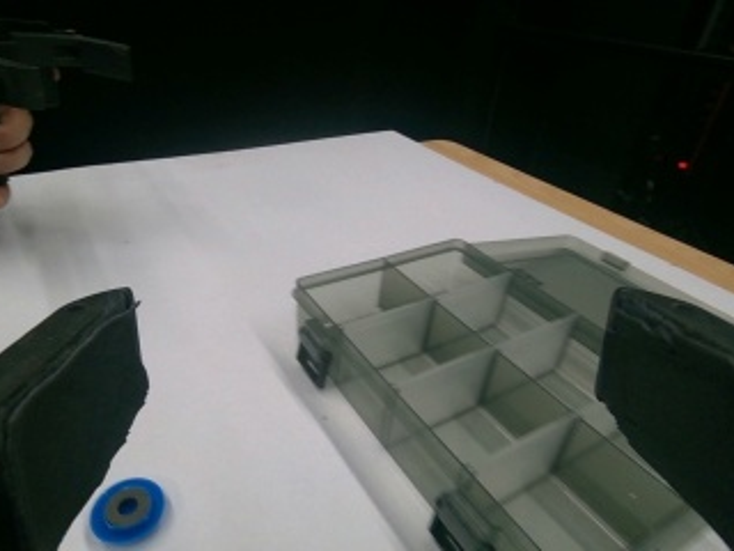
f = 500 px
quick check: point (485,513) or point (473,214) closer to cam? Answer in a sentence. Between point (485,513) and point (473,214), the one closer to the camera is point (485,513).
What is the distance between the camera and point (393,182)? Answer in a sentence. Relative to the camera, point (393,182) sits at a depth of 21.5 inches.
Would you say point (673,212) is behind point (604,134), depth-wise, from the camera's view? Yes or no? Yes.
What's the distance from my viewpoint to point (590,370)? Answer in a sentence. In camera coordinates, point (590,370) has a depth of 12.2 inches.
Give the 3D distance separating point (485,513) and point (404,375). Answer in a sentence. From point (485,513) to point (404,375) it is 4.5 inches.
